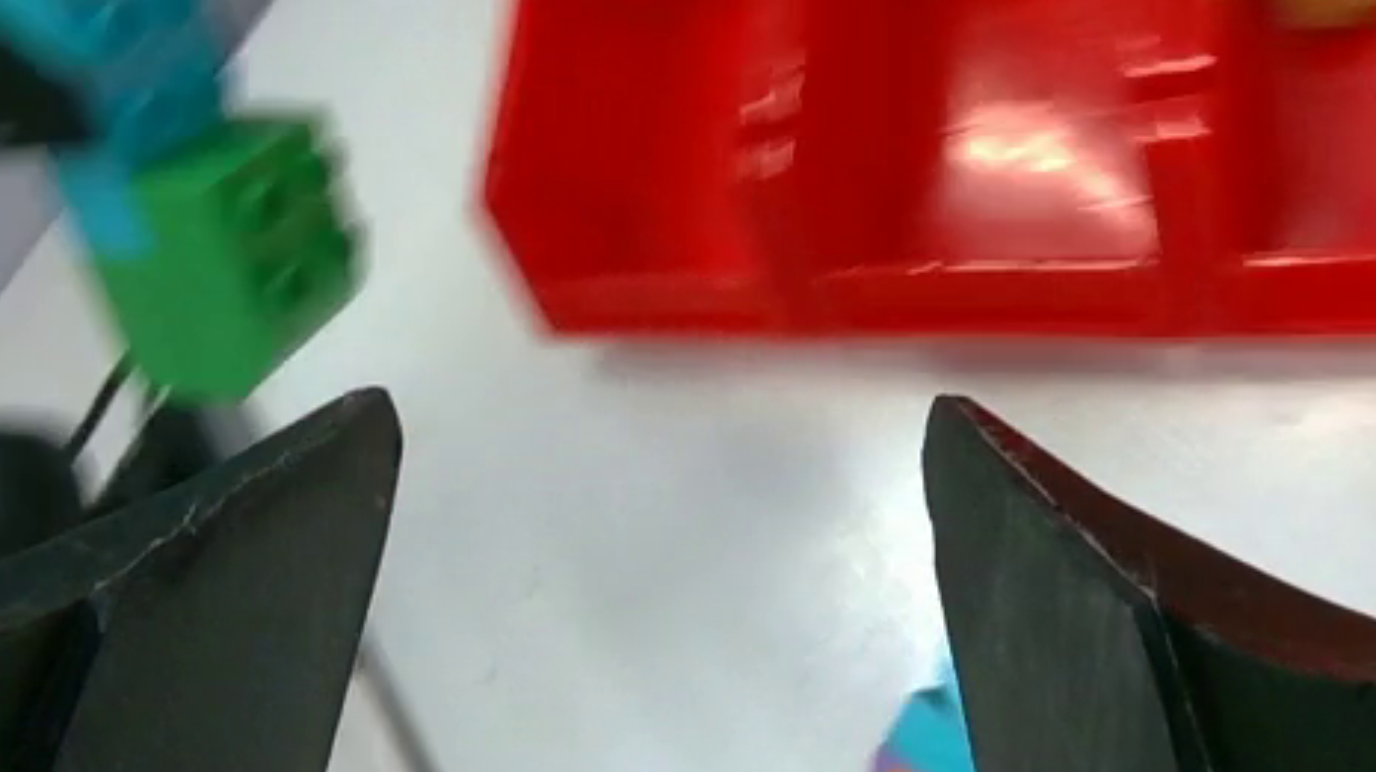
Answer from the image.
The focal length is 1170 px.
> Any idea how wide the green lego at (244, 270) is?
4.5 cm
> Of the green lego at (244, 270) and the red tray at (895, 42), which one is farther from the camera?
the red tray
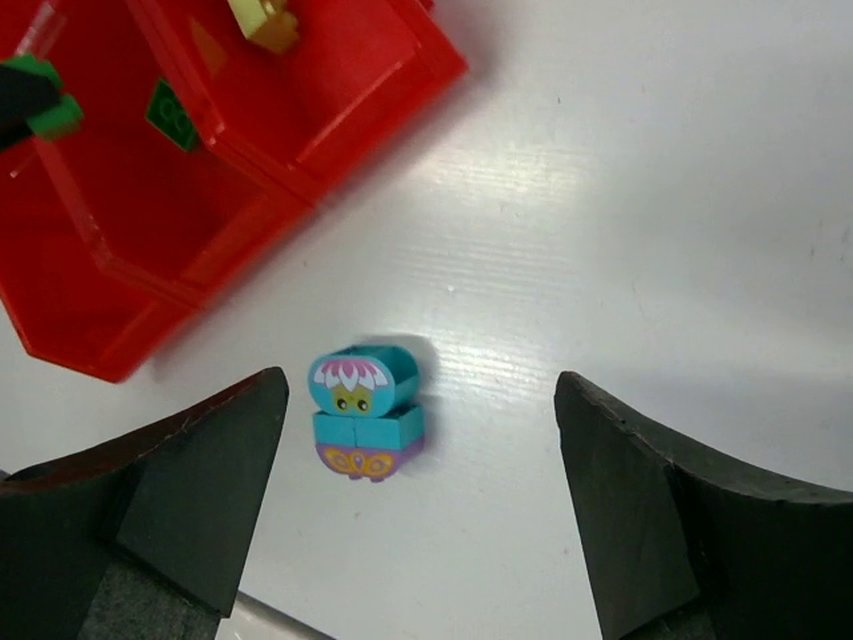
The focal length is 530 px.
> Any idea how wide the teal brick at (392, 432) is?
2.0 cm
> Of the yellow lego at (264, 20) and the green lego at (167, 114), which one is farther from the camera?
the green lego
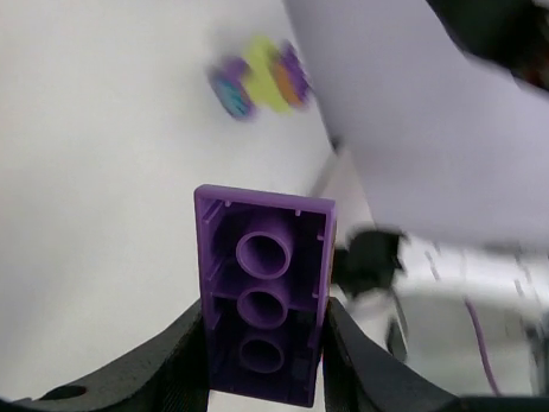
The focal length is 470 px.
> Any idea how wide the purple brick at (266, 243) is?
3.2 cm
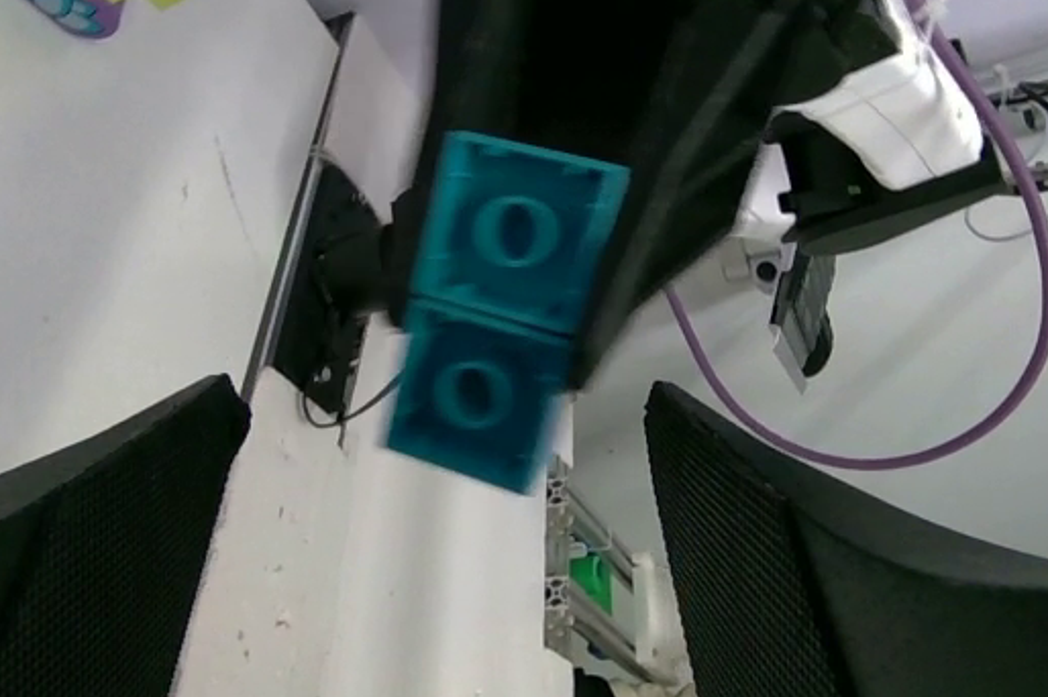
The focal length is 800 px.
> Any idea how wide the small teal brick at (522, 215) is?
3.2 cm
